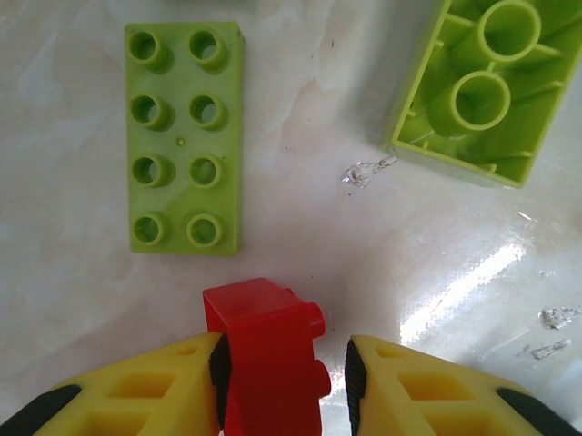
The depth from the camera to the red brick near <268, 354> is 8 centimetres.
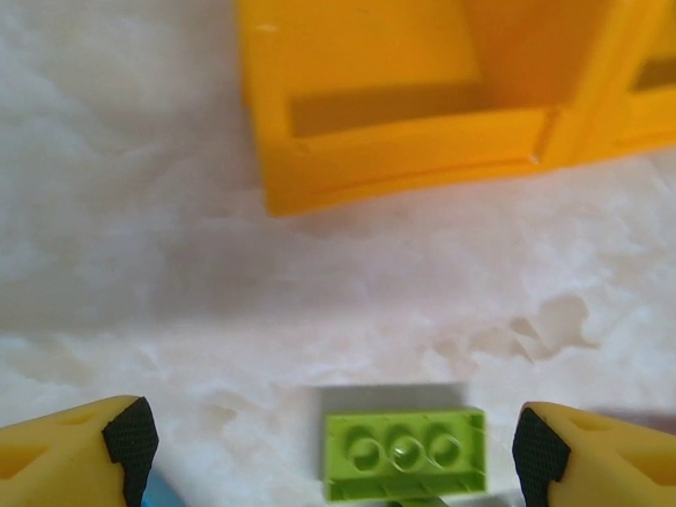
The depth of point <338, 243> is 19 centimetres.
